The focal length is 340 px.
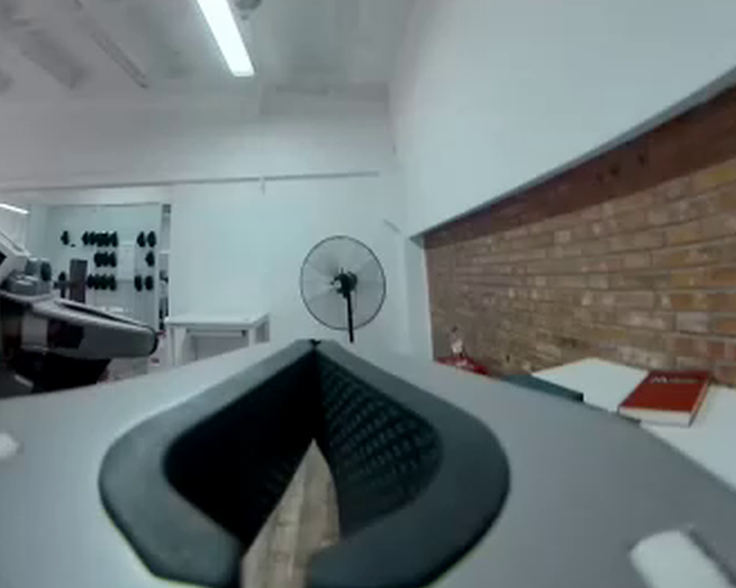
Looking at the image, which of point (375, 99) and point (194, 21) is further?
point (375, 99)

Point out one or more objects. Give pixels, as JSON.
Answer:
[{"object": "book", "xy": [669, 396]}]

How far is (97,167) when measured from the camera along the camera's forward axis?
10.087 feet

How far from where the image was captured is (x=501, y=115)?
1313mm

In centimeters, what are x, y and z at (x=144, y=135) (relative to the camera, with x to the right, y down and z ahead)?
(-258.5, -168.9, 308.6)

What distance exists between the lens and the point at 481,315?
2212 mm

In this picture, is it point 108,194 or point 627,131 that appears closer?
point 627,131

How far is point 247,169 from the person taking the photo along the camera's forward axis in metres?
3.233

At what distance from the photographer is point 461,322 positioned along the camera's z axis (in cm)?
259.1

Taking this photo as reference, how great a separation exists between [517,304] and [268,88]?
3.284m

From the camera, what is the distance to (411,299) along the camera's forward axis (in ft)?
11.227

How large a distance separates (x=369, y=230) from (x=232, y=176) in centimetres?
155.9

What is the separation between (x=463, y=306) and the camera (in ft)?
8.247

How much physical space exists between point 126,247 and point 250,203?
172.8cm

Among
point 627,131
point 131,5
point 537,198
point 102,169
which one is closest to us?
point 627,131

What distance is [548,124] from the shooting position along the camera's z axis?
103.1 centimetres

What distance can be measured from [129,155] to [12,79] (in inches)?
80.10

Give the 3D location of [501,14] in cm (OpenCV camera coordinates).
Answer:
(61.2, -109.8, 106.5)
